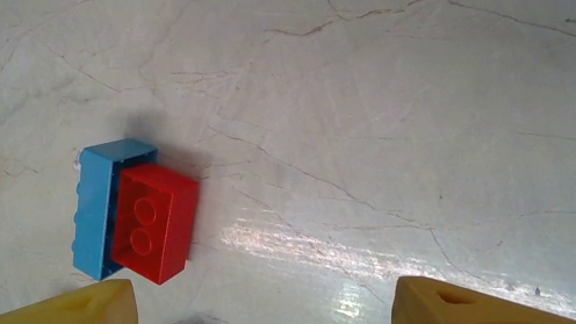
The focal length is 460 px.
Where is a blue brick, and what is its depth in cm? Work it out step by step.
Location: (100, 201)
Opposite edges: (80, 269), (123, 139)
Apparent span = √((123 - 80)² + (269 - 139)²) = 137 px
Real span ≈ 6.8 cm
Distance = focal length × real span / apparent span = 460 × 6.8 / 137 = 22.8 cm
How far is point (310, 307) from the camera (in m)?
0.203
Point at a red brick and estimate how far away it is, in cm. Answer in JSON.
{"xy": [155, 223], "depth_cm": 21.0}
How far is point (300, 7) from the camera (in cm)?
18.5
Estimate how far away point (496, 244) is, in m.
0.163
